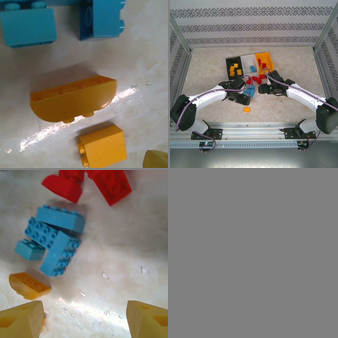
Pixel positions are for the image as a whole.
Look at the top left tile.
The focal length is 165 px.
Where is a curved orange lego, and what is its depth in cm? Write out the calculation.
Position in the image: (72, 99)
Endpoints: (31, 109), (115, 92)
Span in the image = √((115 - 31)² + (109 - 92)²) = 86 px
Actual span ≈ 6.1 cm
Distance = focal length × actual span / span in the image = 165 × 6.1 / 86 = 11.7 cm
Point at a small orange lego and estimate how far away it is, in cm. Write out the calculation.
Position in the image: (102, 147)
Endpoints: (81, 156), (124, 140)
Span in the image = √((124 - 81)² + (156 - 140)²) = 46 px
Actual span ≈ 4.5 cm
Distance = focal length × actual span / span in the image = 165 × 4.5 / 46 = 16.1 cm
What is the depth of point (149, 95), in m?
0.165
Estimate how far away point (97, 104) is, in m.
0.120
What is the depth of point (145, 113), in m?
0.169
